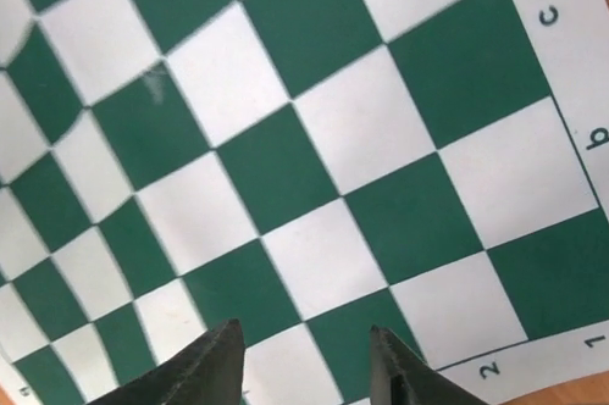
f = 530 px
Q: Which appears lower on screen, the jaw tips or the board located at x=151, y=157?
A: In the 2D image, the jaw tips appear lower than the board located at x=151, y=157.
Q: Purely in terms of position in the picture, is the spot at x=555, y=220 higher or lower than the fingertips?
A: The spot at x=555, y=220 is higher in the picture.
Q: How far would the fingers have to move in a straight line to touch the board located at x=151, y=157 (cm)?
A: About 10.7 centimetres straight-line.
